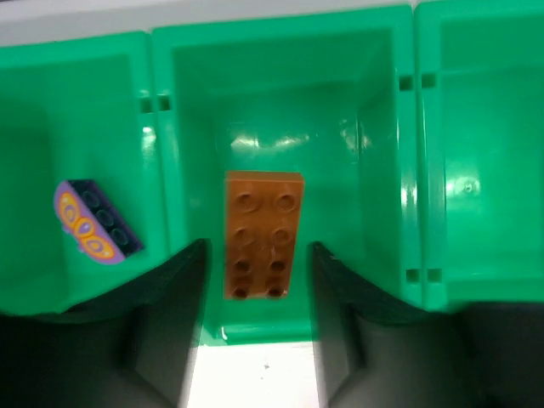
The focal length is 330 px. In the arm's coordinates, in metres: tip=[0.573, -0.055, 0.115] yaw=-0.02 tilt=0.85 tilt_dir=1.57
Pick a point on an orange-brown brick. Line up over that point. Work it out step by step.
Orange-brown brick: pixel (261, 235)
Where the gripper would land: (256, 247)
Offset right in the image ≈ 0.004 m
Offset up in the image ≈ 0.007 m
Image right, in the arm's axes = (cos(yaw), sin(yaw)) = (cos(-0.02), sin(-0.02)) = (1.000, -0.020)
Image up, in the arm's axes = (-sin(yaw), cos(yaw)) = (0.020, 1.000)
Move = offset right * image right + offset up * image up = 0.004 * (1.000, -0.020) + 0.007 * (0.020, 1.000) = (0.004, 0.007) m
Target = tip + move = (0.573, -0.055) + (0.004, 0.007) = (0.577, -0.048) m
Length of the move = sqrt(0.004^2 + 0.007^2) = 0.008 m
Lined up already (within 0.02 m)? 0.008 < 0.02, so yes
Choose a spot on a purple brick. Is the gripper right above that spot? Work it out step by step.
Purple brick: pixel (92, 223)
Where the gripper would land: (256, 247)
Offset right in the image ≈ -0.107 m
Offset up in the image ≈ 0.006 m
Image right, in the arm's axes = (cos(yaw), sin(yaw)) = (cos(-0.02), sin(-0.02)) = (1.000, -0.020)
Image up, in the arm's axes = (-sin(yaw), cos(yaw)) = (0.020, 1.000)
Move = offset right * image right + offset up * image up = -0.107 * (1.000, -0.020) + 0.006 * (0.020, 1.000) = (-0.107, 0.008) m
Target = tip + move = (0.573, -0.055) + (-0.107, 0.008) = (0.466, -0.047) m
Length of the move = sqrt((-0.107)^2 + 0.008^2) = 0.107 m
Lined up (within 0.02 m)? 0.107 >= 0.02, so no
